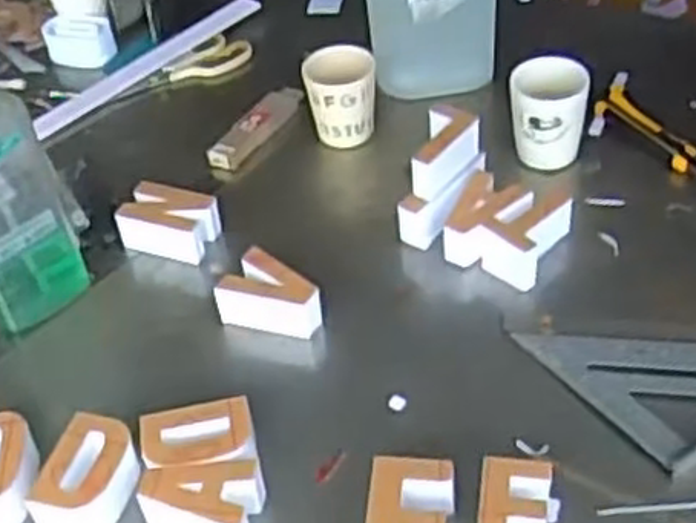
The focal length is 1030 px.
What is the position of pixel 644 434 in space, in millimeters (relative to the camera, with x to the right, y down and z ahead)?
(222, 130, 783)

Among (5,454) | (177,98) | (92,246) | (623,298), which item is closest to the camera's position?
(5,454)

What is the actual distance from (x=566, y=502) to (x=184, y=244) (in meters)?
0.421

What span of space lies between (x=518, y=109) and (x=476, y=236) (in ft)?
0.514

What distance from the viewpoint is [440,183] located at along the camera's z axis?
94.5cm

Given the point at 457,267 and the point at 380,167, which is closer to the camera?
the point at 457,267

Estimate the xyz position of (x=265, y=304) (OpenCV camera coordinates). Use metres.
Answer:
(-0.070, 0.037, 0.888)

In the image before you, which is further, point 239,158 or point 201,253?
point 239,158

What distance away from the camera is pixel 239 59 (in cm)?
122.2

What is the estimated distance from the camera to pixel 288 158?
1.089 m

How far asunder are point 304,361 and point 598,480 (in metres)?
0.263

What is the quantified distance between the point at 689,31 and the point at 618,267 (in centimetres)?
31.3

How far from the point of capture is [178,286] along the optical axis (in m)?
0.936

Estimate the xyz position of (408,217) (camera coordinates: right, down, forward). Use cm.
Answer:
(5.6, -4.1, 95.1)

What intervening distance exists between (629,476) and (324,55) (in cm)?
52.3

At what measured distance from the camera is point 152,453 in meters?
0.775

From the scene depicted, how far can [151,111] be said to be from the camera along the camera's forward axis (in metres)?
1.180

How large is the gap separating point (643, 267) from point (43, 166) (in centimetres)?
53.1

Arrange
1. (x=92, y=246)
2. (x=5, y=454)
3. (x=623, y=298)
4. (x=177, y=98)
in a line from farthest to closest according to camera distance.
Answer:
1. (x=177, y=98)
2. (x=92, y=246)
3. (x=623, y=298)
4. (x=5, y=454)

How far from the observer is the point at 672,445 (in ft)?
2.536

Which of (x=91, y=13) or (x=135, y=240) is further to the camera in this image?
(x=91, y=13)

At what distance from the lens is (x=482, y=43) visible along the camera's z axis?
110.3 centimetres

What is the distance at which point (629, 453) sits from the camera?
778 millimetres
